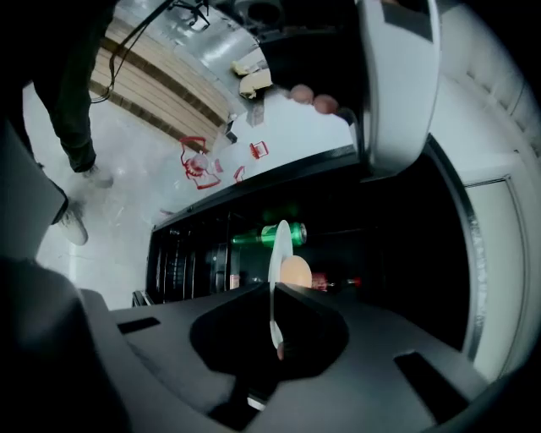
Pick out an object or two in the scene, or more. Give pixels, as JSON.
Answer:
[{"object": "plate", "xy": [283, 246]}, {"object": "egg", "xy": [297, 272]}]

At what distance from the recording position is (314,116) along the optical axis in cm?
86.3

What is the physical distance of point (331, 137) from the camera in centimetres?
75.0

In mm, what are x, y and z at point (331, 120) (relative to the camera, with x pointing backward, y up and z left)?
(-783, 746, -447)

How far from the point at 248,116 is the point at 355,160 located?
1.544 meters

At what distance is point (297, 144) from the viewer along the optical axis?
0.810 metres

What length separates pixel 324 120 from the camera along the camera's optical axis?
814mm

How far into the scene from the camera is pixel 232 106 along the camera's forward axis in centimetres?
110.7

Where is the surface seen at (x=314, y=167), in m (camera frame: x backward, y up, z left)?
(-0.165, 0.071, -0.056)

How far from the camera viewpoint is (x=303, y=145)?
0.795m

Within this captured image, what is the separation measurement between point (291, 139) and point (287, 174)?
849mm

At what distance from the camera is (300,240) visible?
0.281 m

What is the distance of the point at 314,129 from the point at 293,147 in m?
0.255

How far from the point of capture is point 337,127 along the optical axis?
29.50 inches
